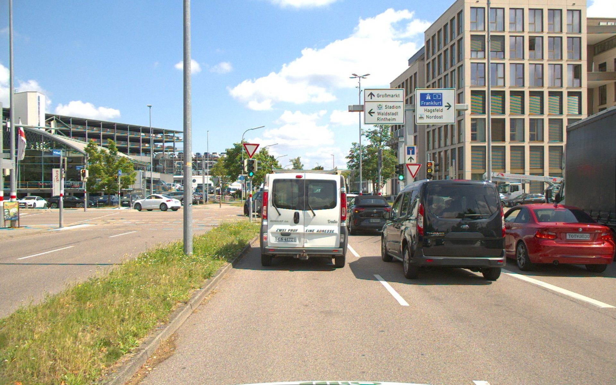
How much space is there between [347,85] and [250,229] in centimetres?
1038

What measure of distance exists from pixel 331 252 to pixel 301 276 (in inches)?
35.0

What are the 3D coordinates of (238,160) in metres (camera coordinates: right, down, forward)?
(-9.60, -3.48, 66.64)

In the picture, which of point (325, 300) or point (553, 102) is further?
point (553, 102)

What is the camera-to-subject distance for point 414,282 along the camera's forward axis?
944cm

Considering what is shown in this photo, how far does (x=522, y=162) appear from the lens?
229 ft

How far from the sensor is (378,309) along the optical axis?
7120 millimetres

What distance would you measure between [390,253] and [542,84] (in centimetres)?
6637

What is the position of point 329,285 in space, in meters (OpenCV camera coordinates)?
(0.29, 1.58, 8.90)

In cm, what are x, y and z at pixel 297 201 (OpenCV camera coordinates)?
(-37, 28, 1271)

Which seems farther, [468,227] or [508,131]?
[508,131]

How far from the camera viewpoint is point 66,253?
14119mm

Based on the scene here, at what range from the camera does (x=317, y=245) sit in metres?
10.5

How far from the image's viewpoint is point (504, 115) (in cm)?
6927

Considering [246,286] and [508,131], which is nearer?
[246,286]

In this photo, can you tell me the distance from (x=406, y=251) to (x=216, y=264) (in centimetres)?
378

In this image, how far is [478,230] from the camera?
9165 millimetres

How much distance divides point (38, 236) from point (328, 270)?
48.4ft

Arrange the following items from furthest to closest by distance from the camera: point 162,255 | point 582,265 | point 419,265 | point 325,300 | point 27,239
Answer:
point 27,239 → point 582,265 → point 162,255 → point 419,265 → point 325,300

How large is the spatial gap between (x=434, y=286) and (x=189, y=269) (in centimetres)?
418

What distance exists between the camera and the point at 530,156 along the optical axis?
69.7 meters

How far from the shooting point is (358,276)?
9993 mm

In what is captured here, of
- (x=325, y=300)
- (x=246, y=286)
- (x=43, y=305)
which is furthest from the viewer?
(x=246, y=286)
